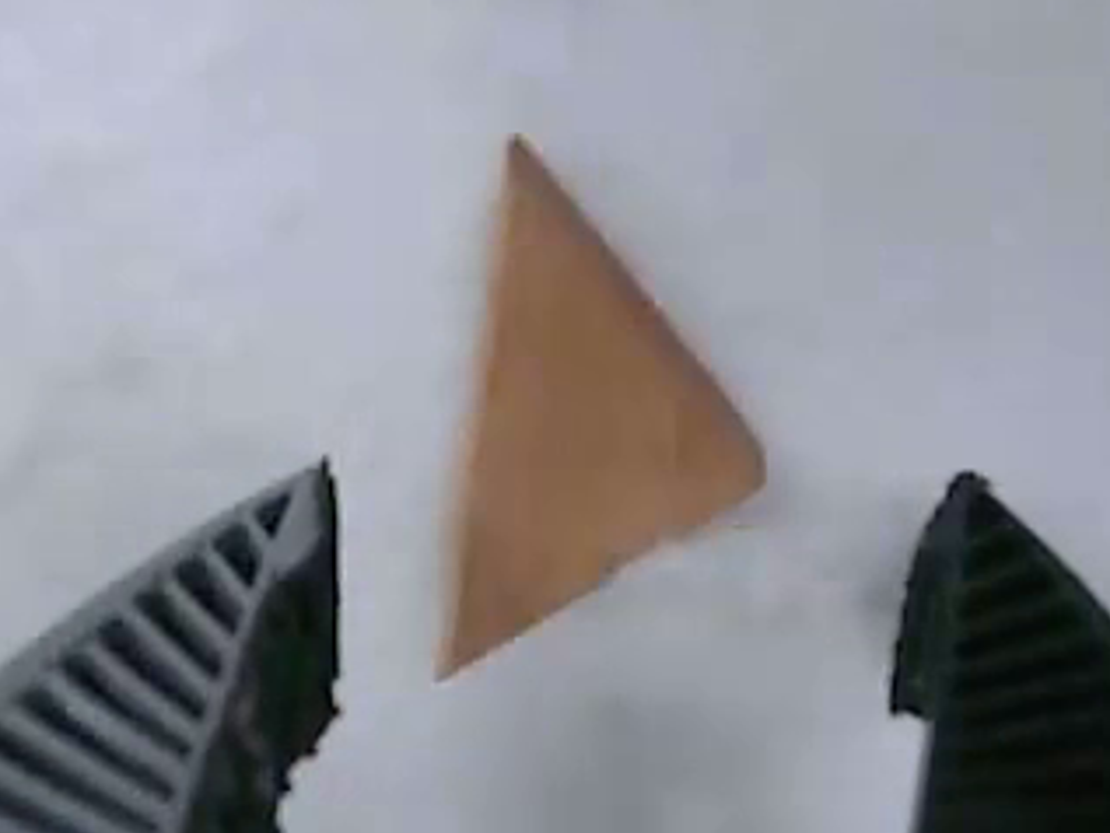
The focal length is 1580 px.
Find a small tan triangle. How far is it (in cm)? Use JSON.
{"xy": [583, 411], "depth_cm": 13.3}
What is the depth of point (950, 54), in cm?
11.9
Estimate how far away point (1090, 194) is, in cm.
12.1
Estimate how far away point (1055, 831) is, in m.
0.089
